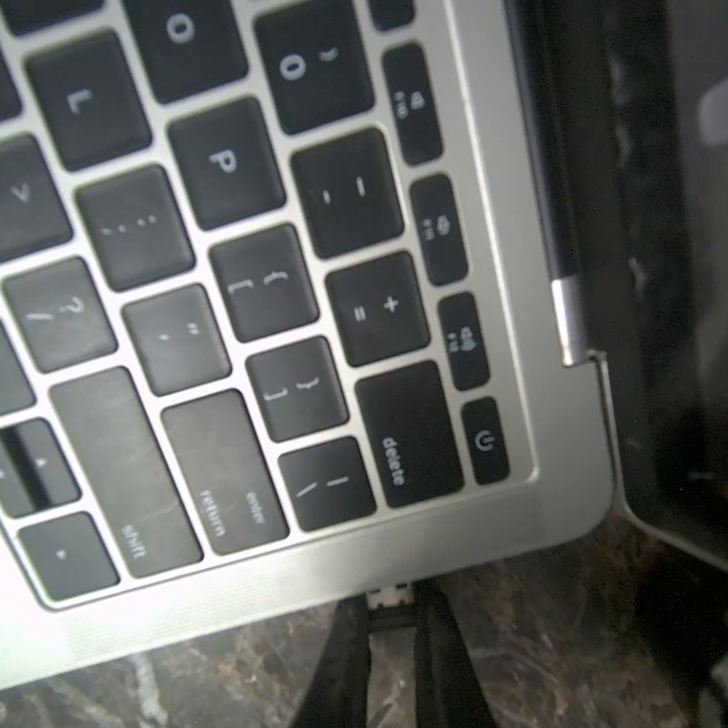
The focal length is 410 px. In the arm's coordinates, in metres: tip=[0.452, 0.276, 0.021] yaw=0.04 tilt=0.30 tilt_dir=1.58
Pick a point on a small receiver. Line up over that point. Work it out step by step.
Small receiver: at (391, 591)
Spot straight below the gripper: (389, 607)
Offset right in the image ≈ 0.000 m
Offset up in the image ≈ 0.006 m
Image right, in the arm's axes = (cos(yaw), sin(yaw)) = (cos(0.04), sin(0.04)) = (0.999, 0.040)
Image up, in the arm's axes = (-sin(yaw), cos(yaw)) = (-0.040, 0.999)
Move = offset right · image right + offset up · image up = 0.000 · (0.999, 0.040) + 0.006 · (-0.040, 0.999) = (0.000, 0.006) m
New position = tip + move = (0.452, 0.276) + (0.000, 0.006) = (0.452, 0.282) m
Distance to move = √(0.000² + 0.006²) = 0.006 m
Lined up before moving (within 0.02 m)? 0.006 < 0.02, so yes
